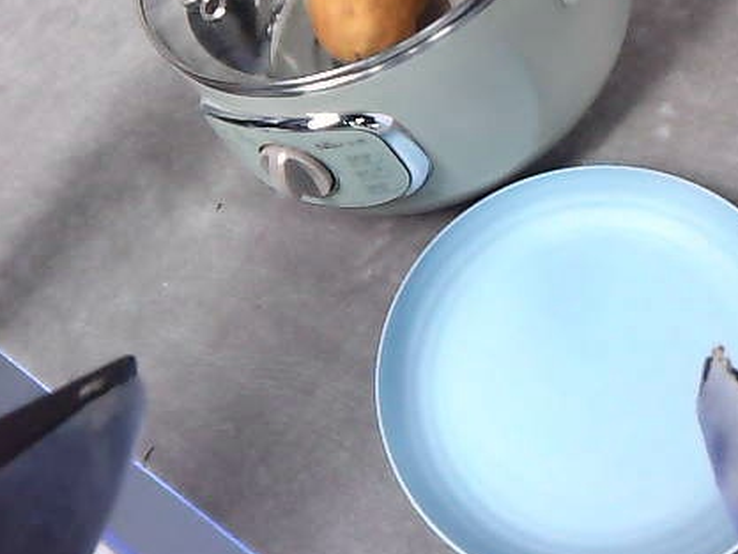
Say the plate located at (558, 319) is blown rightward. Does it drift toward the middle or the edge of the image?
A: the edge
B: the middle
A: the edge

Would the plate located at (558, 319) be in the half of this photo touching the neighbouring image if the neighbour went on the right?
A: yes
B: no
A: yes

